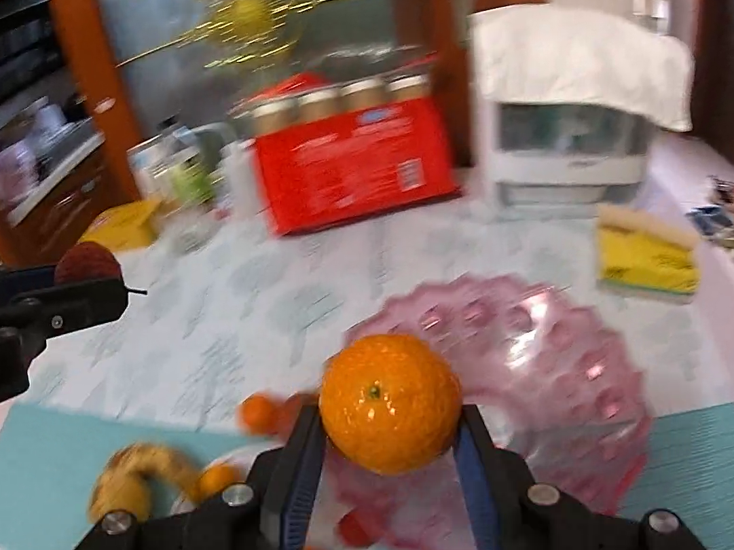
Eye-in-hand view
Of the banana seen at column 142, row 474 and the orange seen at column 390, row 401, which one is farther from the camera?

The banana is further.

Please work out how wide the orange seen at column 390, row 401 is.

The orange seen at column 390, row 401: about 37 millimetres.

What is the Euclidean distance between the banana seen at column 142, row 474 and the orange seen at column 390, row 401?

Roughly 388 millimetres.

